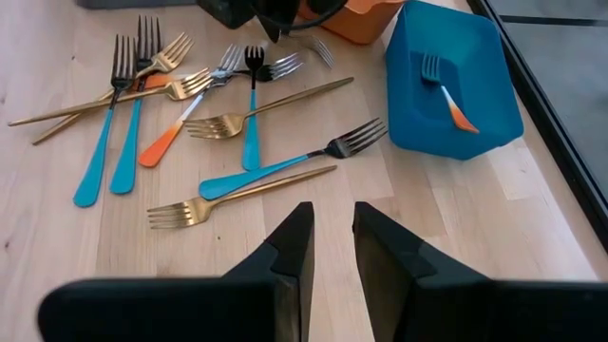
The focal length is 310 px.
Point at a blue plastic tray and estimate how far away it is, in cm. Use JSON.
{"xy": [454, 34], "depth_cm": 41.2}
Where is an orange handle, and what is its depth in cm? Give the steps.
Location: (150, 157)
Edge pixels: (142, 165), (181, 126)
Apparent size = √((181 − 142)² + (165 − 126)²) = 55 px
Physical size ≈ 5.4 cm
Depth = focal length × physical size ÷ apparent size = 310 × 5.4 ÷ 55 = 30.4 cm
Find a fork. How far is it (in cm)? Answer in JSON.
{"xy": [353, 142], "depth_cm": 34.7}
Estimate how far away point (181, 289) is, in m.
0.036
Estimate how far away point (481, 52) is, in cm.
41.0
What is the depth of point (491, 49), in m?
0.392
